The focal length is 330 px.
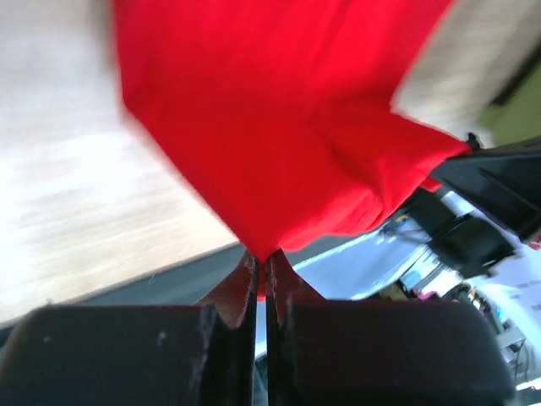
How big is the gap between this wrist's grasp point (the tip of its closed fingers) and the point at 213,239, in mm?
188

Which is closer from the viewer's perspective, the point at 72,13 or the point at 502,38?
the point at 72,13

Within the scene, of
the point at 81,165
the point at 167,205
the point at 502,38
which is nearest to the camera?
the point at 81,165

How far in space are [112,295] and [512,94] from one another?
0.515 m

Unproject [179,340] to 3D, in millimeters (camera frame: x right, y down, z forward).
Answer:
(-9, 13, 31)

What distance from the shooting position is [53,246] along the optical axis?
226mm

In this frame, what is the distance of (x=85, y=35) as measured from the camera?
0.144 m

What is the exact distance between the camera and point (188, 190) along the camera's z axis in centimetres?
25.6

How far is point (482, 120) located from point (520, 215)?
9.86 inches

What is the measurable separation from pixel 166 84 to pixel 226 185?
0.205ft

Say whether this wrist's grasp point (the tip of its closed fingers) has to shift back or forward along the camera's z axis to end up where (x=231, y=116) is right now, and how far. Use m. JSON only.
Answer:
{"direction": "forward", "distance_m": 0.047}

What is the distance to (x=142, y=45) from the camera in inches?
6.01

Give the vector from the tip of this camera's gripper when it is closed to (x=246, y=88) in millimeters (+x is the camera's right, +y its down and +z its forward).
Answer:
(-11, -87, 47)

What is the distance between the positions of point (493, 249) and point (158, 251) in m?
0.425

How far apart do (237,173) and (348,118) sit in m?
0.128

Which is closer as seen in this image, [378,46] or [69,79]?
[69,79]

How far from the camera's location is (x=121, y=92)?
0.558 feet

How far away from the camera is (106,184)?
0.690 ft

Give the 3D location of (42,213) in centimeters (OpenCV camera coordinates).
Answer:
(-14.0, 0.5, 20.1)

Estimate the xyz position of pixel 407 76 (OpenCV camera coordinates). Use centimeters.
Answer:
(11.9, -11.2, 28.8)

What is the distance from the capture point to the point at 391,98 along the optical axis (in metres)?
0.283

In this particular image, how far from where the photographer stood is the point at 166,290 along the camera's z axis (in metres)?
0.351

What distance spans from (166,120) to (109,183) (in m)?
0.070

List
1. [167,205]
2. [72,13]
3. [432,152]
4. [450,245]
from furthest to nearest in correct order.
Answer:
[450,245] > [167,205] > [432,152] > [72,13]

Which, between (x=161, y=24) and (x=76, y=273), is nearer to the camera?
(x=161, y=24)

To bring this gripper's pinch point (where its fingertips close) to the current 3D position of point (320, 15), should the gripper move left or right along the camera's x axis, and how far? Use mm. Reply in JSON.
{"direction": "right", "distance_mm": 32}

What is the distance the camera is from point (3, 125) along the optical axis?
15.4 cm
